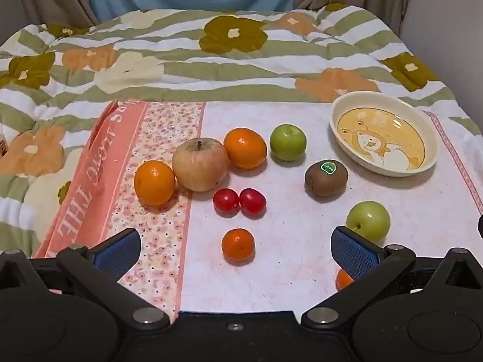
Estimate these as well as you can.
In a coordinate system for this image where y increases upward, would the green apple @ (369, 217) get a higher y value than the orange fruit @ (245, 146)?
no
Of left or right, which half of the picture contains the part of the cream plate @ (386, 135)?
right
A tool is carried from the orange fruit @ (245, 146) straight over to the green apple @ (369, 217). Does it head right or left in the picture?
right
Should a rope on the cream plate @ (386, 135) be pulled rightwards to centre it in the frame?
no
